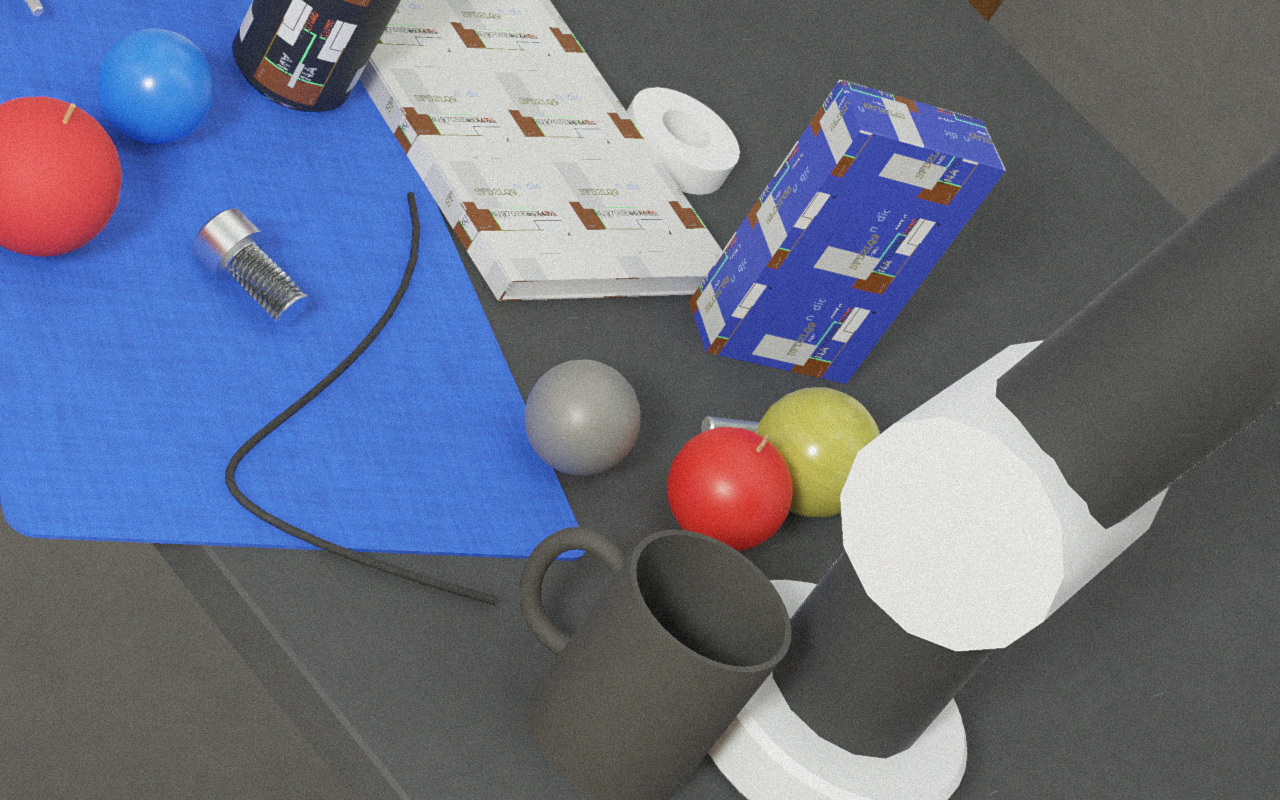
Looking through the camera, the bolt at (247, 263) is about 1.3 m away.
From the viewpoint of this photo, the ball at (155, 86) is 1.3 m away.
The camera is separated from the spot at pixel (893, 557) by 1.2 m.
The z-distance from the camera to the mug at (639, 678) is 1.2 m.
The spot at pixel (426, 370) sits 1.4 m from the camera.
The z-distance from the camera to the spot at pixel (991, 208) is 1.8 m.
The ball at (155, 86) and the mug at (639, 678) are 0.4 m apart.
